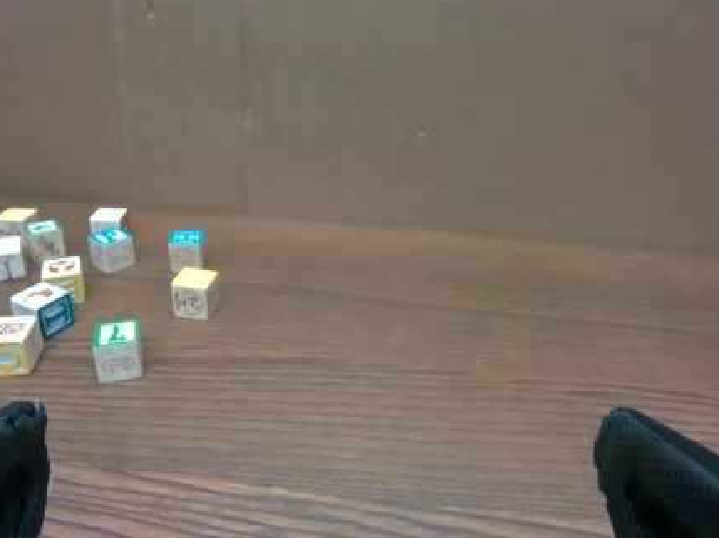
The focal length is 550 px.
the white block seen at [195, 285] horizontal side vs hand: Left
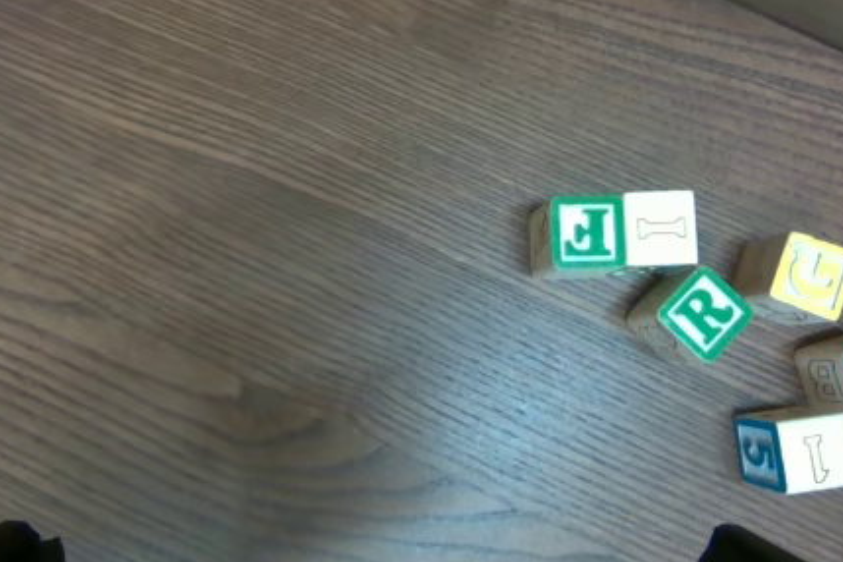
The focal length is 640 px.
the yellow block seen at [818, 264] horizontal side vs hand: Right
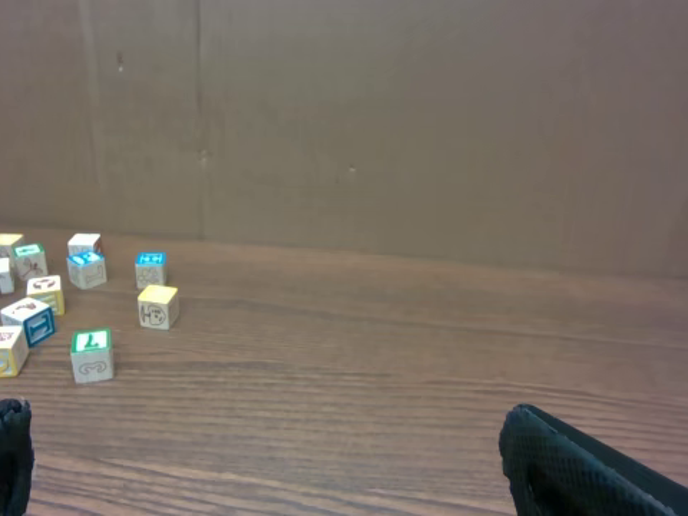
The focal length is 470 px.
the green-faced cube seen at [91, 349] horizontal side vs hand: Left
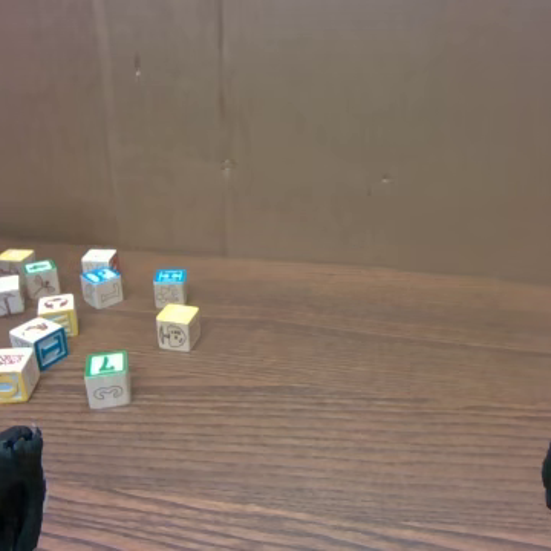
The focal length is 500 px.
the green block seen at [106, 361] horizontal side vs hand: Left
